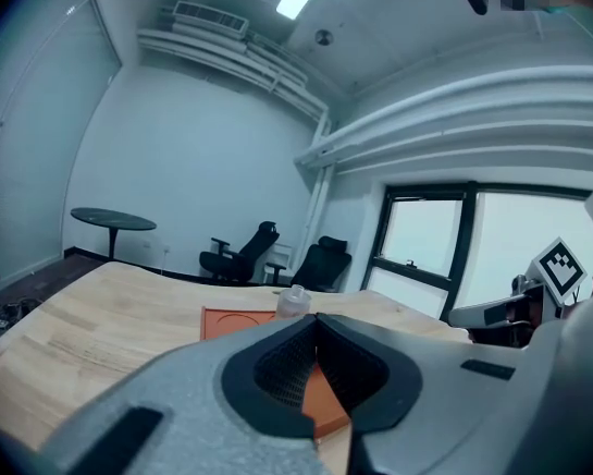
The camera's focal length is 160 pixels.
Checking: how far is the spot at pixel (186,205) from my camera right now? Use m. Tell me briefly.
Answer:
Close to 1.75m.
Along the viewing direction, how far away is the spot at pixel (380,257)? Use m. Answer in a sentence.
Answer:
It's about 1.68m away.
What's the distance to the spot at pixel (411,234) from the camera position? Use m. Tell me briefly.
Answer:
Depth: 1.45m.
Could you tell me how far apart the spot at pixel (306,241) and the spot at pixel (276,226) really are? Use m. Tell me briefly.
Answer:
Looks like 0.49m.
